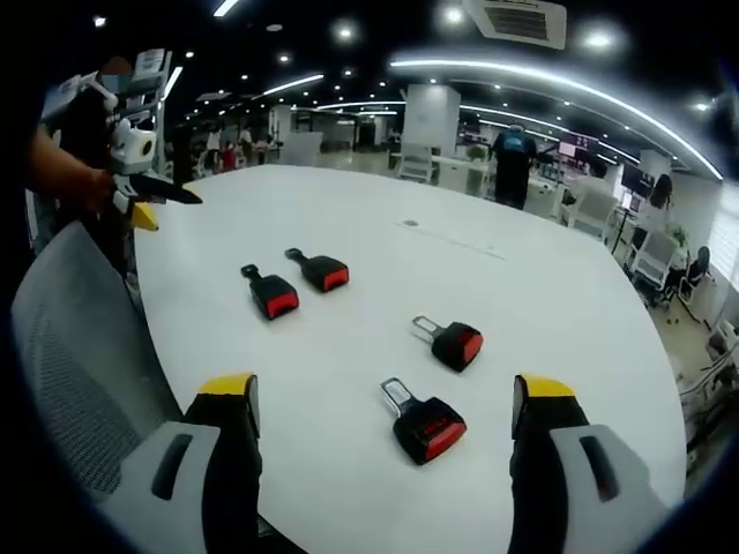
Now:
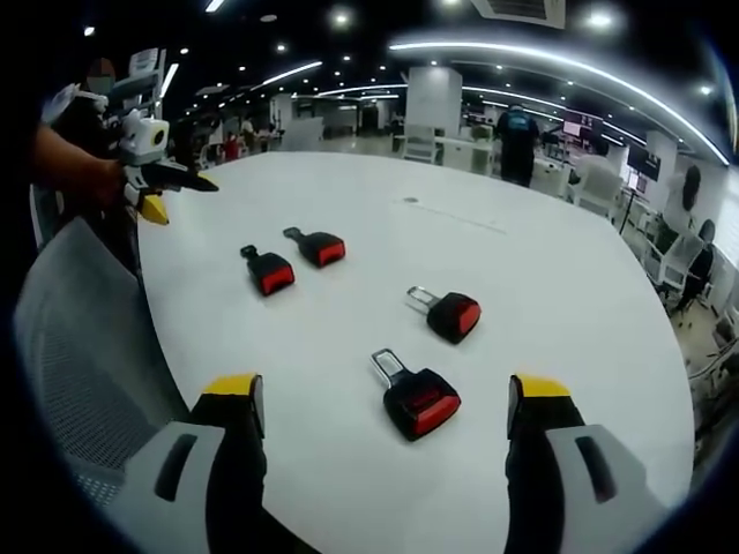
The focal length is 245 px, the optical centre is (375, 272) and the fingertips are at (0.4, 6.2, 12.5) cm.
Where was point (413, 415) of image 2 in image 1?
[424, 442]
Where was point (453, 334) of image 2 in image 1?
[457, 362]
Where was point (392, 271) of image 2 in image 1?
[395, 299]
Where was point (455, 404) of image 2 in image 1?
[461, 430]
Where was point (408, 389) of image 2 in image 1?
[417, 417]
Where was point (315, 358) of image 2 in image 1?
[324, 386]
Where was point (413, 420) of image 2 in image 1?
[424, 447]
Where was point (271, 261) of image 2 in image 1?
[276, 284]
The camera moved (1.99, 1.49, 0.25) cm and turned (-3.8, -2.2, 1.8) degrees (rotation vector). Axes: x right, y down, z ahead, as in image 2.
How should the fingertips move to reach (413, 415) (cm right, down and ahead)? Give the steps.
Match in image 1: (424, 442)
Lens distortion: too large to triangulate
Depth by eye ≈ 15.9 cm
Right of the camera ≈ 2.8 cm
Down from the camera ≈ 10.7 cm
From the fingertips = (right, down, depth) - fingertips = (2.8, 10.7, 15.9) - (0.4, 6.2, 12.5) = (2.4, 4.5, 3.4) cm
Between the fingers? no
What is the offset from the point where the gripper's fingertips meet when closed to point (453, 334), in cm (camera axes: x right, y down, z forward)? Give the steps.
Match in image 1: (457, 362)
Lens distortion: too large to triangulate
Depth by eye ≈ 24.4 cm
Right of the camera ≈ 8.2 cm
Down from the camera ≈ 6.5 cm
From the fingertips = (right, down, depth) - fingertips = (8.2, 6.5, 24.4) - (0.4, 6.2, 12.5) = (7.8, 0.3, 11.9) cm
Between the fingers? no
